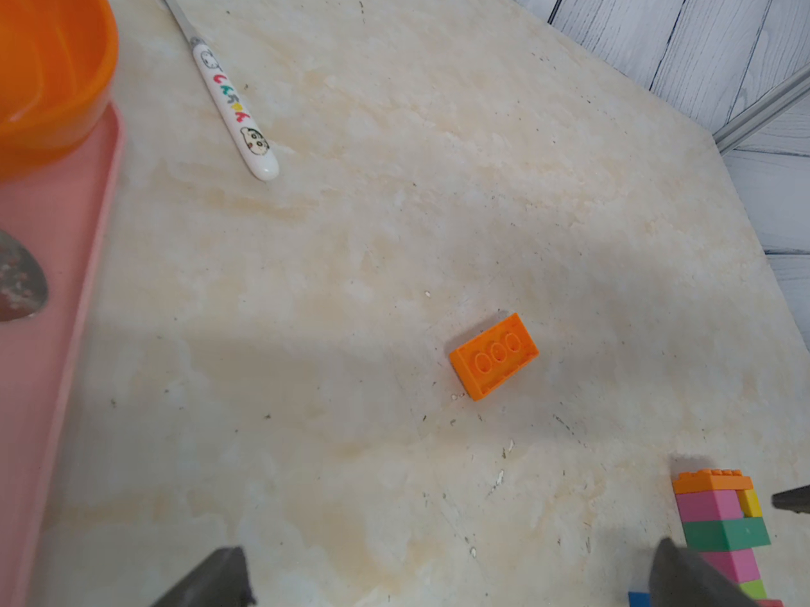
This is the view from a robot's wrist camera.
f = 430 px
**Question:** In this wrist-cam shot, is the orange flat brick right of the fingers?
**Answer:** Yes.

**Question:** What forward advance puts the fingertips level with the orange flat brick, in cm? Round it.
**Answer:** Around 17 centimetres forward.

